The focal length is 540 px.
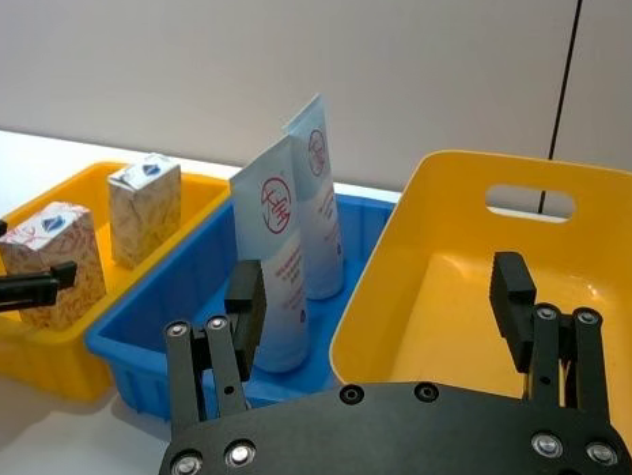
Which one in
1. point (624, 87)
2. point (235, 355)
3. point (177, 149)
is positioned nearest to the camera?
point (235, 355)

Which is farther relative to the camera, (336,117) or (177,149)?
(177,149)

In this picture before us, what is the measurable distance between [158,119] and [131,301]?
0.394 meters

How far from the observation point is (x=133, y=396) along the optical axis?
1.213 ft

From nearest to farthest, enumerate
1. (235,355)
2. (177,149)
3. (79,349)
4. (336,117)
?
(235,355)
(79,349)
(336,117)
(177,149)

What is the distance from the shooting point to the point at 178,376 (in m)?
0.148

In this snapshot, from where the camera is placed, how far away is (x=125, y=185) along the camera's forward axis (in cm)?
46.4

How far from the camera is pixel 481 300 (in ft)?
1.415

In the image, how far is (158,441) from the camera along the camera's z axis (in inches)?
14.43

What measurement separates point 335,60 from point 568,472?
0.521 m

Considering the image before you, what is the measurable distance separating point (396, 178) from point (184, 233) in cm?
27.3

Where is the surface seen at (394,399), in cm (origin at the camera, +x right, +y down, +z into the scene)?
(1.7, 3.6, 11.8)

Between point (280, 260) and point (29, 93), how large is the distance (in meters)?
0.610

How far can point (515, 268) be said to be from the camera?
0.167 meters

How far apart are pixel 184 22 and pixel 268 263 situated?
1.289 ft

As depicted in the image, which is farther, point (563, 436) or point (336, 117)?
point (336, 117)

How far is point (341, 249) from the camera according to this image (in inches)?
18.08

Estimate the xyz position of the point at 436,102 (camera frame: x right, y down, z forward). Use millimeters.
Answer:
(127, -141, 545)

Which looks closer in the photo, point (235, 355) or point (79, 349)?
point (235, 355)

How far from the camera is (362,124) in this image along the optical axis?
59.7 centimetres

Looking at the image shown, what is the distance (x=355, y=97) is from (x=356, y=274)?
0.209 metres

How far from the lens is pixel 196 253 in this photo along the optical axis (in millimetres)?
445

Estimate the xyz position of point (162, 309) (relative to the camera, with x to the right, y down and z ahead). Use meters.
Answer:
(-0.115, 0.054, 0.415)
